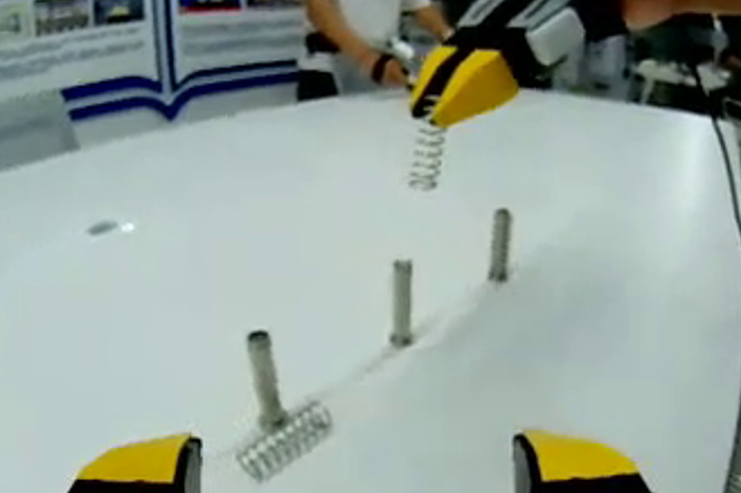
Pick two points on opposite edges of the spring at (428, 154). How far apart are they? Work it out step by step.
Real span ≈ 3.5 cm
Endpoints: (421, 190), (434, 126)
Span in the image = √((434 - 421)² + (190 - 126)²) = 65 px
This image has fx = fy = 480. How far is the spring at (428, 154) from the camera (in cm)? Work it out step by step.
Depth = focal length · real span / span in the image = 480 · 3.5 / 65 = 25.8 cm
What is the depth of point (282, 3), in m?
2.54
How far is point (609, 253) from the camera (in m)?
0.40
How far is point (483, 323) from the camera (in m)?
0.32
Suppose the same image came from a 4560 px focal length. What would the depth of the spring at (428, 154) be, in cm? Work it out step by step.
Depth = focal length · real span / span in the image = 4560 · 3.5 / 65 = 245.5 cm
